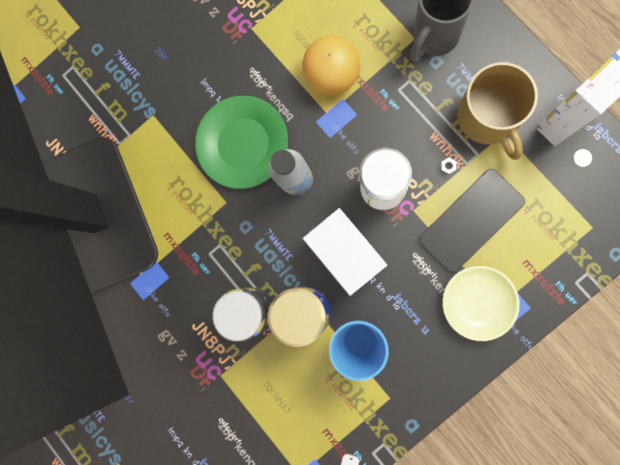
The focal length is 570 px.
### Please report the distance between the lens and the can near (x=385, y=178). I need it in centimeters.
roughly 71.4 cm

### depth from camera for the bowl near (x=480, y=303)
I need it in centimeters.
roughly 80.5 cm

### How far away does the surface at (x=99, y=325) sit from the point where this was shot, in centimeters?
roughly 76.5 cm

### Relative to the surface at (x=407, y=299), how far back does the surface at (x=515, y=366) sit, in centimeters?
roughly 83.0 cm

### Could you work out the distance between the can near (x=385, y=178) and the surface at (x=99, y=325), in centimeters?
roughly 42.6 cm

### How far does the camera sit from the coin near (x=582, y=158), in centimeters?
roughly 80.7 cm

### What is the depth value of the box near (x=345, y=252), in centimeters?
roughly 76.8 cm

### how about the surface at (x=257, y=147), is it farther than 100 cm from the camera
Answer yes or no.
no

